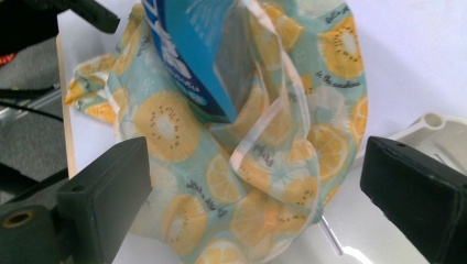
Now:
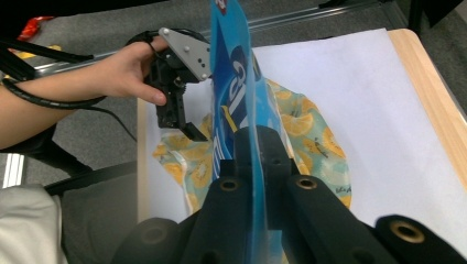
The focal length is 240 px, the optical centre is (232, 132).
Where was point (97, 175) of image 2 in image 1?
[47, 183]
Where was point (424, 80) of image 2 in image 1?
out of view
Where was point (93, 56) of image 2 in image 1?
[53, 87]
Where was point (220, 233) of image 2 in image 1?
on the gripper
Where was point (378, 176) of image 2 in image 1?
[385, 39]
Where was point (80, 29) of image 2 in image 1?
[36, 65]
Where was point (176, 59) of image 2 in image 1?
out of view
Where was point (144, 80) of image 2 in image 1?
out of view
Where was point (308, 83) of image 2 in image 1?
out of view
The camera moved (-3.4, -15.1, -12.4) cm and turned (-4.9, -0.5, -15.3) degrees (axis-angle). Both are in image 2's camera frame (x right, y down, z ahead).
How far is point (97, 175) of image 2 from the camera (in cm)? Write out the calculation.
Same point in image 1: (47, 183)
Lens distortion: small
Without the rotation = (47, 183) rotated by (4.9, 0.5, 15.3) degrees = (47, 112)
Disparity in y = 112 - 175 = -63 px
Pixels from centre = 112 - 132 = -20 px
Depth = (focal length · move down - pixels from centre · move ahead) / disparity = (240 · (-15.1) - (-20) · (-12.4)) / (-63) = (-3624 - 248) / (-63) = -3872 / (-63) = 61.5 cm
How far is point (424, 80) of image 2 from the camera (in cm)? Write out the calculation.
Same point in image 1: out of view, so can't triangulate
Depth ≈ 45.2 cm
